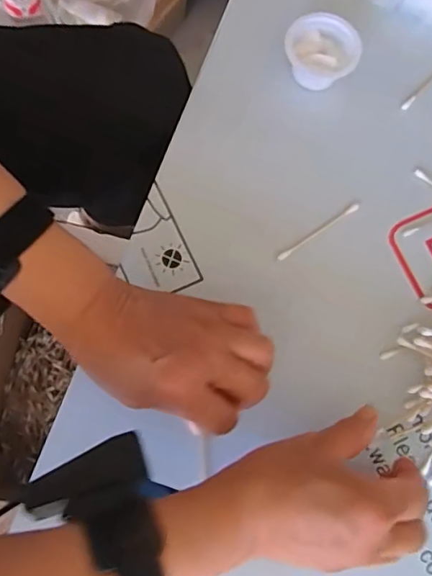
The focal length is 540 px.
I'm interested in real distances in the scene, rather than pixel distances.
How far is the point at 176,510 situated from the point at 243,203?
229 millimetres

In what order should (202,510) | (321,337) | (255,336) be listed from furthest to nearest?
(321,337) → (255,336) → (202,510)

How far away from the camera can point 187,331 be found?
0.32m

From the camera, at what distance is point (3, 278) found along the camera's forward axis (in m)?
0.30

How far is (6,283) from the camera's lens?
0.990 ft

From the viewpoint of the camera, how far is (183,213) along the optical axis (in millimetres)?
400

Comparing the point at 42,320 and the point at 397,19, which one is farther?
the point at 397,19

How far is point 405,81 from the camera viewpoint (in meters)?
0.43

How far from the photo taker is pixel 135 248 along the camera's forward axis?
0.39m

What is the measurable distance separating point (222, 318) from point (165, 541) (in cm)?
13.4

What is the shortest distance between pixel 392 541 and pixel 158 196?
27.1 cm

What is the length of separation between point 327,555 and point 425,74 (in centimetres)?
35.9

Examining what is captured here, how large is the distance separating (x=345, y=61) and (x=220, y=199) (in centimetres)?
13.4

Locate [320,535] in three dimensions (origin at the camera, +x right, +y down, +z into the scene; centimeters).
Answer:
(5.5, 12.9, 28.0)

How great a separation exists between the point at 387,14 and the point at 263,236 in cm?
21.3

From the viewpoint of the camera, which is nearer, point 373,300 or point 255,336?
point 255,336

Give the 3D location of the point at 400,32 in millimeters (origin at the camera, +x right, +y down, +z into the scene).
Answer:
(146, -201, 443)

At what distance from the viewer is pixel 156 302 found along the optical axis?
0.34 metres

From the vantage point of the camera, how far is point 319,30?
41.1 cm

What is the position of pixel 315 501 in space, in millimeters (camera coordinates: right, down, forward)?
(51, 111, 280)

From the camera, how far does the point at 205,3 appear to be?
2.931ft

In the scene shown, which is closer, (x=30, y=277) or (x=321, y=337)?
(x=30, y=277)

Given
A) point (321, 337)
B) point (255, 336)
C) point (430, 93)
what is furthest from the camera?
point (430, 93)
